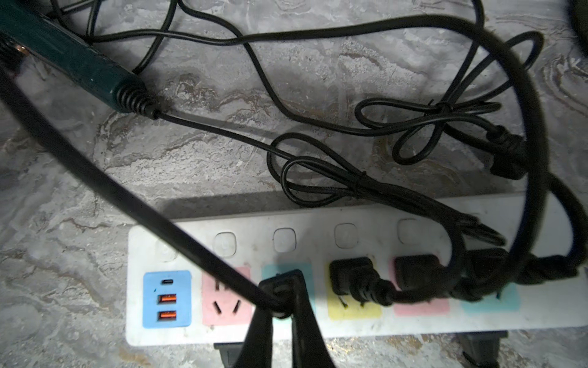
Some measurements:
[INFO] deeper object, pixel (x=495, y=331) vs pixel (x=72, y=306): pixel (x=72, y=306)
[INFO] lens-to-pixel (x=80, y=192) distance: 184 mm
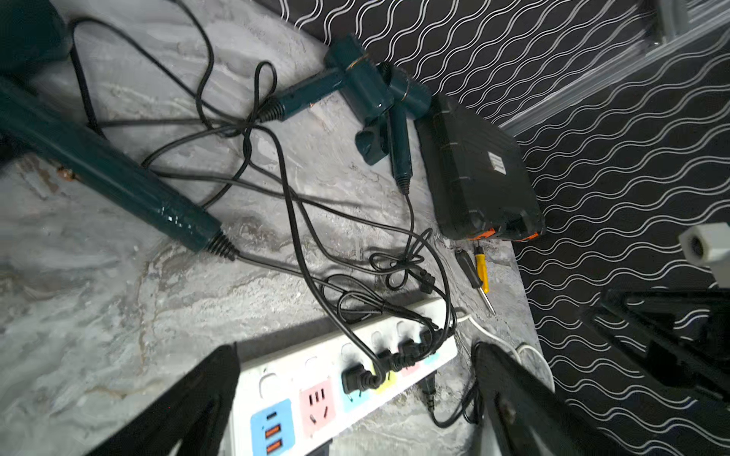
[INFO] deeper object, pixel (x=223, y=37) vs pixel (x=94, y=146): pixel (x=223, y=37)
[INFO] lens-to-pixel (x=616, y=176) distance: 568 mm
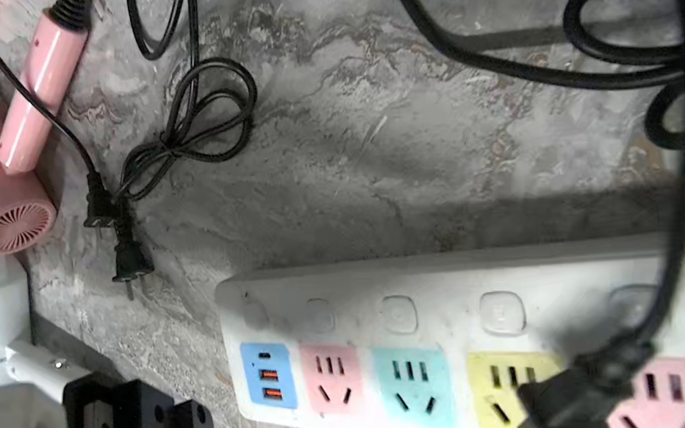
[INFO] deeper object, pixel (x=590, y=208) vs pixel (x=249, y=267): pixel (x=249, y=267)
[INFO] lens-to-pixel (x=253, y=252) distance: 297 mm
